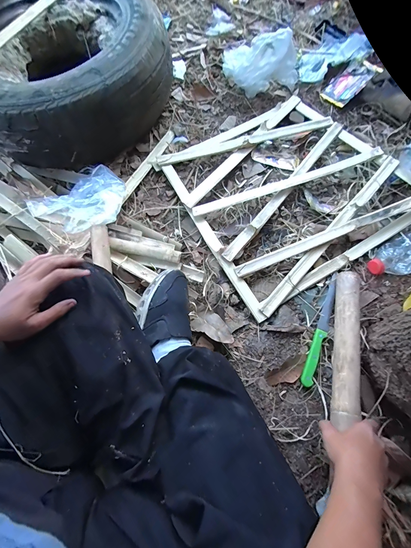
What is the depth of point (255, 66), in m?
0.724
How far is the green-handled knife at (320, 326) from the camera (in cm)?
55.9
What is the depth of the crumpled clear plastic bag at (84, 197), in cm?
61.1
